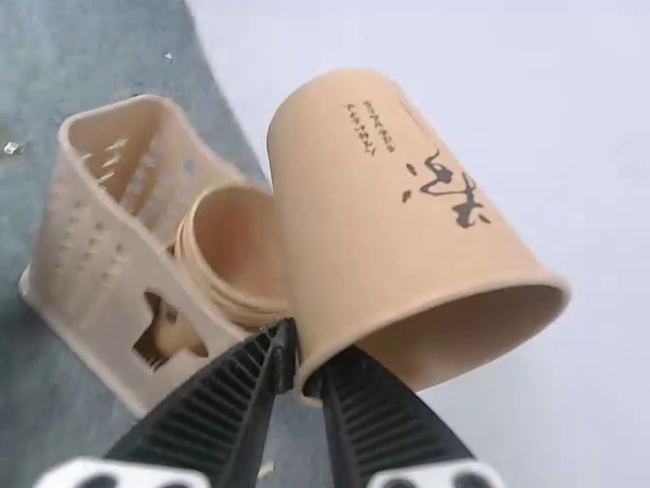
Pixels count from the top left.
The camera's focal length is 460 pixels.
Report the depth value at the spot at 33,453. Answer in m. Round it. 0.30 m.
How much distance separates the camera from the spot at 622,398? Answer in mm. 349 mm.
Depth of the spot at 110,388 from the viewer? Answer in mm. 352 mm.
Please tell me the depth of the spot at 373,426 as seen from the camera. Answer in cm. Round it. 9 cm.
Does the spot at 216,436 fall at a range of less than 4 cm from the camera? No.
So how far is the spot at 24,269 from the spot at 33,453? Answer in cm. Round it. 13 cm.
